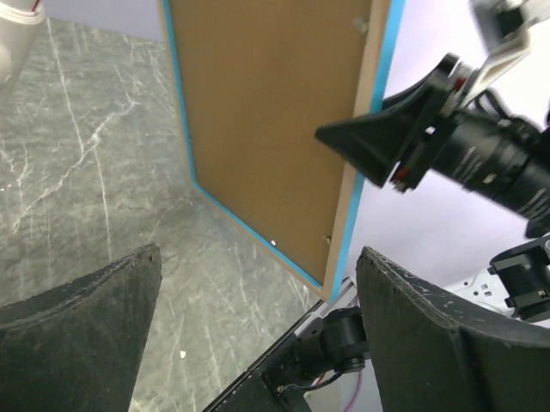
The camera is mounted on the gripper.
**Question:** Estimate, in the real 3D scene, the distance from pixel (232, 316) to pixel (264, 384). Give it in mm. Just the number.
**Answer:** 111

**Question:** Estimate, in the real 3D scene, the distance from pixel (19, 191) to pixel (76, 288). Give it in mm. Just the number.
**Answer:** 454

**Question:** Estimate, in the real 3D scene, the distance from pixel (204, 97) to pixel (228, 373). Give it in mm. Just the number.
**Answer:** 384

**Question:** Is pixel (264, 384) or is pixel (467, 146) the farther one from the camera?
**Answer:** pixel (264, 384)

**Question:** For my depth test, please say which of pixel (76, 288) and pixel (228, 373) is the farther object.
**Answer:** pixel (228, 373)

